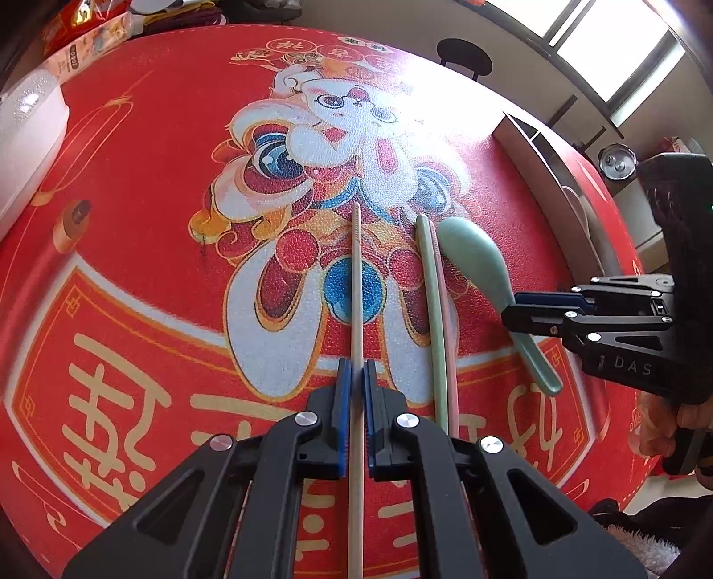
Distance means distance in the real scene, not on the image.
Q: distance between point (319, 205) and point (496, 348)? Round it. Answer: 6 in
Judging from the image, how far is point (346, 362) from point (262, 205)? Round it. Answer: 4 in
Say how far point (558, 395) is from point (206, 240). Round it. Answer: 11 in
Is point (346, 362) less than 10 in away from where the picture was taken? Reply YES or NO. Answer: YES
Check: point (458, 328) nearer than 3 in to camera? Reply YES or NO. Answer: NO
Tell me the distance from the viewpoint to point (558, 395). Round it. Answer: 7 in
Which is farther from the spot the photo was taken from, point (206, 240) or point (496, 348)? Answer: point (496, 348)
